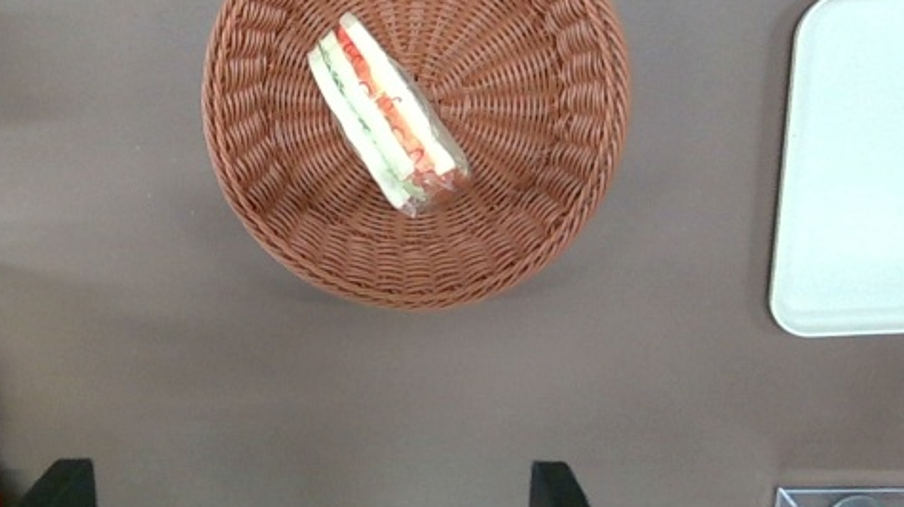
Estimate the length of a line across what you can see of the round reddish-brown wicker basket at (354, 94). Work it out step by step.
True size: about 28.8 cm
Edges: (204, 94), (627, 94)
Size in the image = 627 - 204 = 423 px
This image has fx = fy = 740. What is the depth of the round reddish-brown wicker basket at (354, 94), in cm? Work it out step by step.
Depth = focal length * true size / size in the image = 740 * 28.8 / 423 = 50.4 cm
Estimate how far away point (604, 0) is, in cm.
47.6
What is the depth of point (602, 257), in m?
0.587
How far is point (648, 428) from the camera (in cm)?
62.9
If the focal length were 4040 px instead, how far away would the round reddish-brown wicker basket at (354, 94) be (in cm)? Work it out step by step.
Depth = focal length * true size / size in the image = 4040 * 28.8 / 423 = 275.1 cm
